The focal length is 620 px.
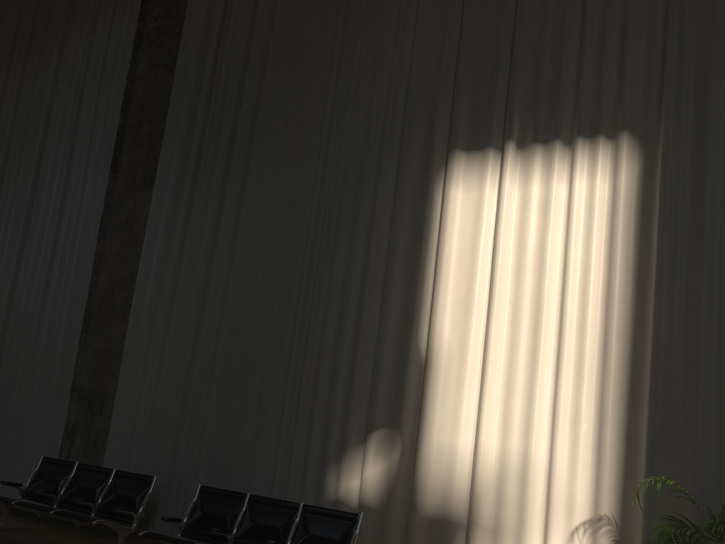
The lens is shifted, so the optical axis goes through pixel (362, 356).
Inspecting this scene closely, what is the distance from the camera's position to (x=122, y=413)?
7799mm

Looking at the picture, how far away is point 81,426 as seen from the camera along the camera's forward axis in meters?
8.31

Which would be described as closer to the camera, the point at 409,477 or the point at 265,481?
the point at 409,477

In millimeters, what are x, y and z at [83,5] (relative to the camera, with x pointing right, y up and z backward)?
(-4370, 5488, -9736)

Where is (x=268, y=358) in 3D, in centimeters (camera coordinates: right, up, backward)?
(-104, -3, -691)

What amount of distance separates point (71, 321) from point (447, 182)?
550 cm

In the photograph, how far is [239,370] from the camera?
707cm

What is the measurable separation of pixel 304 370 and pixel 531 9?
14.2 ft

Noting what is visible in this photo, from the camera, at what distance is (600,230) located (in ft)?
18.2

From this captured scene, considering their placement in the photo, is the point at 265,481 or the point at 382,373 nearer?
the point at 382,373

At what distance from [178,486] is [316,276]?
2918 millimetres

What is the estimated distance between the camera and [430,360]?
19.6ft

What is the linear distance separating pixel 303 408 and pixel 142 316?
109 inches

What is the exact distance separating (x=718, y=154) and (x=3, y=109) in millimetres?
10514

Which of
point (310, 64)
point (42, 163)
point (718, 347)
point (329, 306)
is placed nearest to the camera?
point (718, 347)

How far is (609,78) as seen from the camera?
5746 mm

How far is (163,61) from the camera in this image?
887cm

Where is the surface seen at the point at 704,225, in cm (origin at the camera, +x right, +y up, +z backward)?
(283, 108, -514)

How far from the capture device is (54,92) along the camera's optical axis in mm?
9666

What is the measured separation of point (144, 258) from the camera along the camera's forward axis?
26.5ft

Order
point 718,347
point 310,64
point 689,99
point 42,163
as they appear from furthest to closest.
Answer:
point 42,163 → point 310,64 → point 689,99 → point 718,347

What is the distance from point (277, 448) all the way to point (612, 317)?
3540 mm

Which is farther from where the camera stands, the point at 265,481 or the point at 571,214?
the point at 265,481
